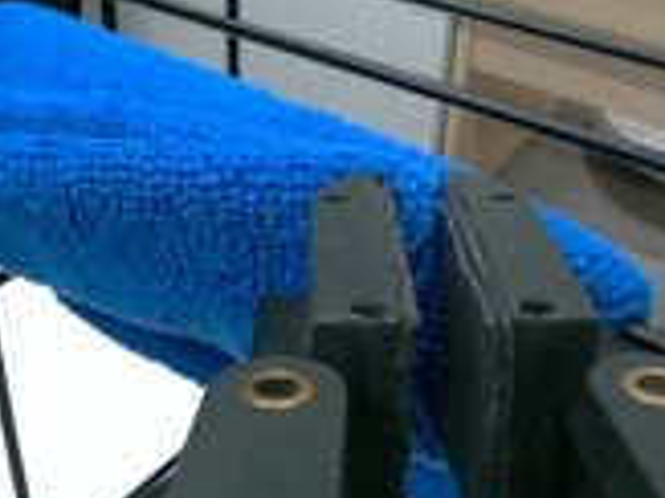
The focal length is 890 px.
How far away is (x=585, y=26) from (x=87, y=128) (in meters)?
1.388

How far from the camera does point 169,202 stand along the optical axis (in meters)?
0.113

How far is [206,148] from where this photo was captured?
11.6cm

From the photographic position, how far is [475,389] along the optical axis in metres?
0.082

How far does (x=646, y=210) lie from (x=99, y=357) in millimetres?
1511

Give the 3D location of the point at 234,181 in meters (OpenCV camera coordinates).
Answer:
(-0.012, -0.008, 0.110)

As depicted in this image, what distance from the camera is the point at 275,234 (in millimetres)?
111

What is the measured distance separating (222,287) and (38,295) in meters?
0.451

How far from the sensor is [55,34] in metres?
0.169

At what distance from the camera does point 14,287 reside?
0.544 metres

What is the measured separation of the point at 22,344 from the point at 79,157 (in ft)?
1.344

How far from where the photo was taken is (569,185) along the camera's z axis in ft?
6.137

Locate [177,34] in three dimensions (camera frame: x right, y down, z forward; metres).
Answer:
(-0.333, -0.462, 1.882)

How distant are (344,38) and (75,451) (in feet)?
4.276

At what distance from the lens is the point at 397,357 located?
0.074 meters

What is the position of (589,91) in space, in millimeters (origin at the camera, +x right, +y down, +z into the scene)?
(427, -262, 1458)

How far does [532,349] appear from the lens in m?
0.074
